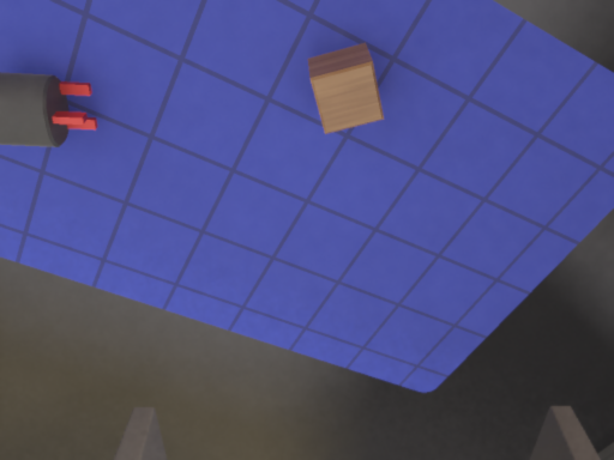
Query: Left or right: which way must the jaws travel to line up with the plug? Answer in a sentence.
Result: For alignment with the plug, the direction of travel is left.
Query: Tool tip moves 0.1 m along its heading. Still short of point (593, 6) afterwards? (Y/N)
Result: Y
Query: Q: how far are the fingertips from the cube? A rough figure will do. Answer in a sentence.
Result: The cube sits 0.22 m from the gripper's fingertips.
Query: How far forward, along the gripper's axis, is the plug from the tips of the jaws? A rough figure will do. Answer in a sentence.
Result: The axial distance from the jaws to the plug is 0.21 m.
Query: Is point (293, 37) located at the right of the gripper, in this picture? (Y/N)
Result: N
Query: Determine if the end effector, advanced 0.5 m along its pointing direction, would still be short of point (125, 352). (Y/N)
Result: N
